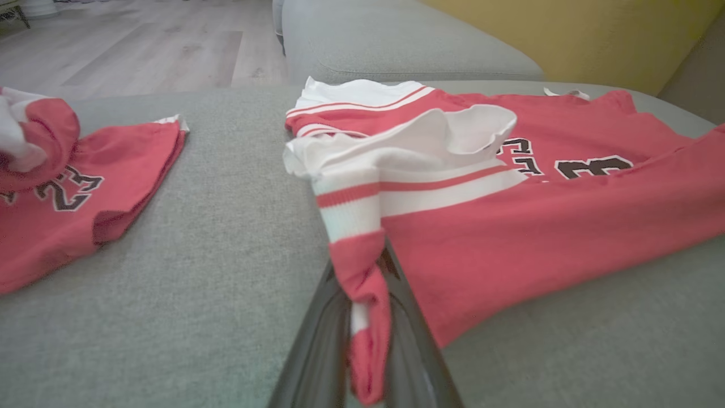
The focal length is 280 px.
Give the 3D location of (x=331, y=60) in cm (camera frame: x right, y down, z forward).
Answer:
(-6.1, -30.0, 52.8)

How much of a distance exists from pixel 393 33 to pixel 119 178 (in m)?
0.617

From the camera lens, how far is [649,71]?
1.996 feet

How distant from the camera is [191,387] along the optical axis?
107 millimetres

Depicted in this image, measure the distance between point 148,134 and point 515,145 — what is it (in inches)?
11.53

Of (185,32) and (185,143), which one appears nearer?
(185,143)

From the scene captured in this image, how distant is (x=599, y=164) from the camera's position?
0.733ft

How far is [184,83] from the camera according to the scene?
47.07 inches

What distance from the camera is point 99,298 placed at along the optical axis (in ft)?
0.415

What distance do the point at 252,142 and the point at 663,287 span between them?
296mm

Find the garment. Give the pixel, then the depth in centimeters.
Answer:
(510, 210), 15.0 centimeters

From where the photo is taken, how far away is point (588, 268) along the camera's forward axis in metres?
0.148

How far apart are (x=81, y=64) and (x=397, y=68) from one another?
1710 millimetres

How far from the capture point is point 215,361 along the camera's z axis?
114 mm

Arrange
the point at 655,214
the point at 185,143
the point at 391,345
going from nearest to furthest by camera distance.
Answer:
the point at 391,345 → the point at 655,214 → the point at 185,143

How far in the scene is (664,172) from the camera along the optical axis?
204 mm

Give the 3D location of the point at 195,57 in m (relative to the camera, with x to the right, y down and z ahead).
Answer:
(-0.891, -0.845, 1.437)

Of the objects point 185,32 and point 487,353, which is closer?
point 487,353
